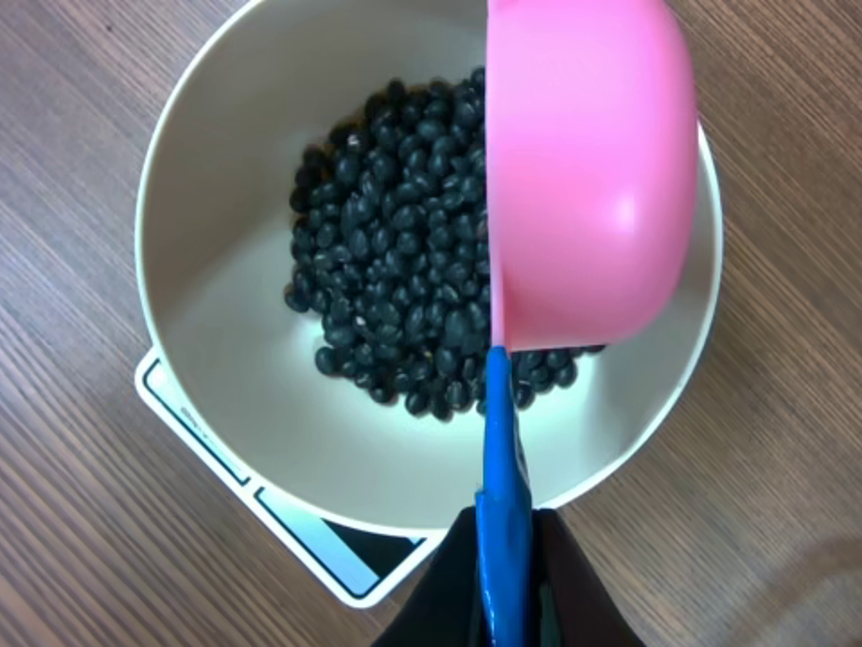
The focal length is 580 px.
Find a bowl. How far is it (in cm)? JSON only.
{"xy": [381, 468], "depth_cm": 19.5}
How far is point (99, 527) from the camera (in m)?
0.284
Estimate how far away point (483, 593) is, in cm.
6.6
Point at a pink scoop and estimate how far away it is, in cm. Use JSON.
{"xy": [593, 115], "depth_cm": 10.0}
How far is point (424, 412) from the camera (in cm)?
22.6
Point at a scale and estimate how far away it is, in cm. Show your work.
Pixel: (361, 563)
Edges: (162, 420), (405, 577)
Apparent size = √((405 - 162)² + (577 - 420)²) = 289 px
Real size ≈ 13.1 cm
Distance = focal length · real size / apparent size = 580 · 13.1 / 289 = 26.3 cm
